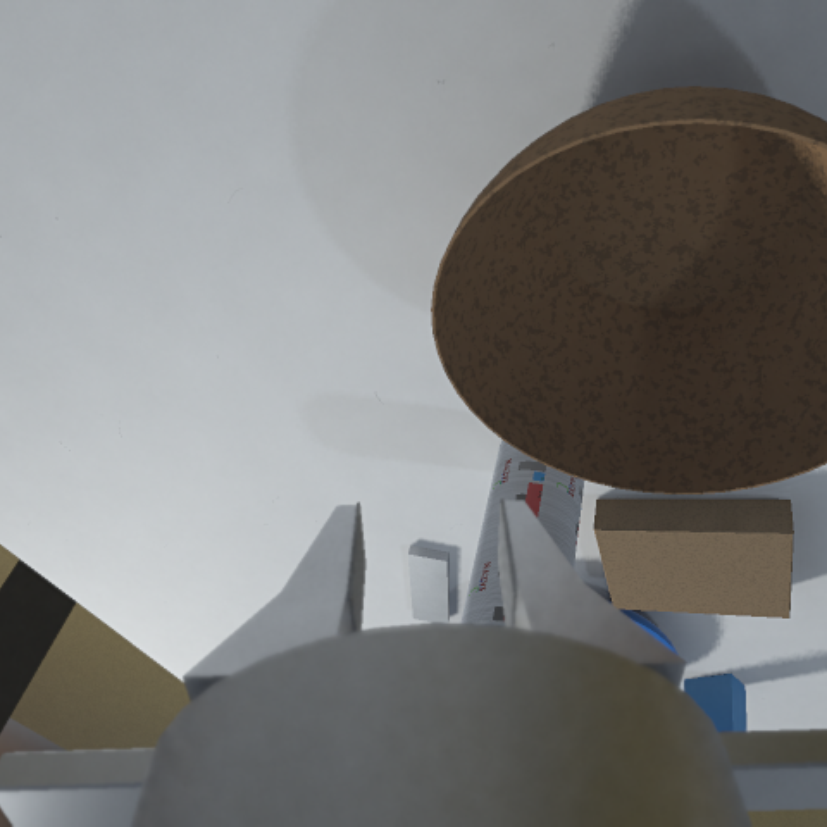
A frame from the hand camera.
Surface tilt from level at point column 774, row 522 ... 89 degrees
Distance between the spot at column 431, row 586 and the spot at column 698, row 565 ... 21.5 cm
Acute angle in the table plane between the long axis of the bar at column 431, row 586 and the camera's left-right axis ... 88 degrees
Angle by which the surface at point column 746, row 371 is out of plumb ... 29 degrees
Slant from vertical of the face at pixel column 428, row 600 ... 90 degrees
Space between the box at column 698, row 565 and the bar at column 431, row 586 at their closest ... 12.0 cm
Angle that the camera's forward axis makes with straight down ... 50 degrees
